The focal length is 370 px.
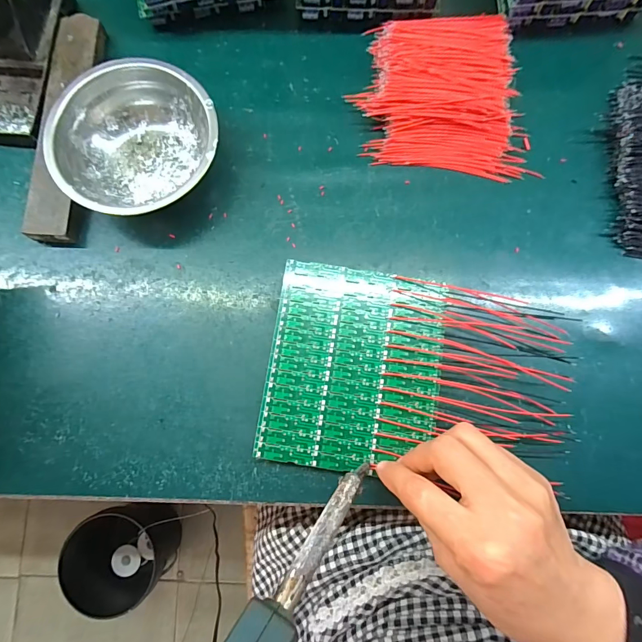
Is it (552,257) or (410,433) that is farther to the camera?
(552,257)

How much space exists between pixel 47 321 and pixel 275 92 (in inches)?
10.76

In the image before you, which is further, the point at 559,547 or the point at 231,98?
the point at 231,98

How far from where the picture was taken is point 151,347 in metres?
0.294

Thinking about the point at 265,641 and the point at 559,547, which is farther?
the point at 559,547

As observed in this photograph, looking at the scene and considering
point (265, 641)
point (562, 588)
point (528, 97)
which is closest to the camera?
point (265, 641)

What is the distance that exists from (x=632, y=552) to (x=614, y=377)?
119mm

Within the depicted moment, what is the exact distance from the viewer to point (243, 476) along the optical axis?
10.71 inches

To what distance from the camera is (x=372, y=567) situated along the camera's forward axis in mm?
315

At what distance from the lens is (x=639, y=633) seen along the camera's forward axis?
7.45 inches

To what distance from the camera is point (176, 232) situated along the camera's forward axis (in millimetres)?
313

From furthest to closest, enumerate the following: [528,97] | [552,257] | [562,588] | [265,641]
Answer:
[528,97] → [552,257] → [562,588] → [265,641]

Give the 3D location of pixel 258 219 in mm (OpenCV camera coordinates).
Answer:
(-53, -84, 318)

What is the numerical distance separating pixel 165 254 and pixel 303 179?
0.131 metres

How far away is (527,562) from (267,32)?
44.6cm

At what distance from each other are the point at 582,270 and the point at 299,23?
1.074 feet

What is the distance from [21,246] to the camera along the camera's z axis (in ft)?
1.015

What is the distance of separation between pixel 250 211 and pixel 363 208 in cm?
9.5

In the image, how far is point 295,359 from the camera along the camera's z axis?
0.913ft

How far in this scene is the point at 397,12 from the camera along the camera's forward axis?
35.1cm

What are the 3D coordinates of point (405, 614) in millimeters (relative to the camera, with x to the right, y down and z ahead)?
(63, 222, 270)

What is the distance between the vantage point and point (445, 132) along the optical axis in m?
0.323

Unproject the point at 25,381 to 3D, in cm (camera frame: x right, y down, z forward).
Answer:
(-23.1, 4.8, 28.5)
